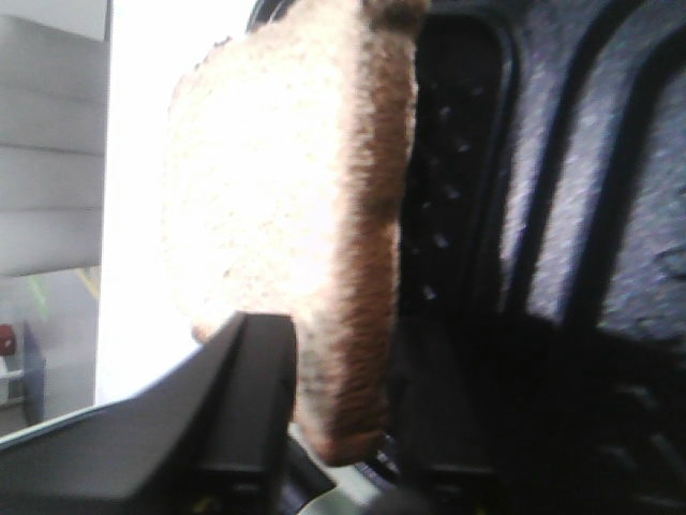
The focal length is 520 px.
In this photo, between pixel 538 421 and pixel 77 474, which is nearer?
pixel 77 474

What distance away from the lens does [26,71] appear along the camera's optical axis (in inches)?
39.62

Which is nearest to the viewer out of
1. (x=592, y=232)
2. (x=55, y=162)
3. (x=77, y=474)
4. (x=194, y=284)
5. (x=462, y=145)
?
(x=77, y=474)

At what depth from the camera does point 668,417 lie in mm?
96

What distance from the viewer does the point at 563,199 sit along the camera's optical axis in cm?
10.8

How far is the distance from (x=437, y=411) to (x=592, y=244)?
0.05 m

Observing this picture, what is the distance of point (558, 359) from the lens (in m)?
0.11

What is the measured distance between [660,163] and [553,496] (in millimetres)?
61

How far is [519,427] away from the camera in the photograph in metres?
0.08

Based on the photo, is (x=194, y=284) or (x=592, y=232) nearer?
(x=592, y=232)

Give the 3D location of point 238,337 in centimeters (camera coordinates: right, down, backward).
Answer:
(-2.0, 2.0, -10.2)

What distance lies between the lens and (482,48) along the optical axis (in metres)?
0.12

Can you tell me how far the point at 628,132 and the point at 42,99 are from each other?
1193 millimetres

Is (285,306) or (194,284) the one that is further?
(194,284)

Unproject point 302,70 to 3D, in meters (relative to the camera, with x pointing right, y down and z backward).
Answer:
(-0.010, -0.038, -0.122)

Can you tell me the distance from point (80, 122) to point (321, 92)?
117.4cm

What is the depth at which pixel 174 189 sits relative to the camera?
19.6cm

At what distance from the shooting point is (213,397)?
3.20 inches

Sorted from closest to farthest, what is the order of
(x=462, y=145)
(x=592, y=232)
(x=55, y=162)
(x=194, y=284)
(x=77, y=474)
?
1. (x=77, y=474)
2. (x=592, y=232)
3. (x=462, y=145)
4. (x=194, y=284)
5. (x=55, y=162)

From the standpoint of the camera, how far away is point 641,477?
0.10 metres

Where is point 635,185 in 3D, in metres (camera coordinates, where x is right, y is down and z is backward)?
(0.054, -0.009, -0.099)

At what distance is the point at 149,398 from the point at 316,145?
64mm

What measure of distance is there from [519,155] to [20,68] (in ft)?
3.73
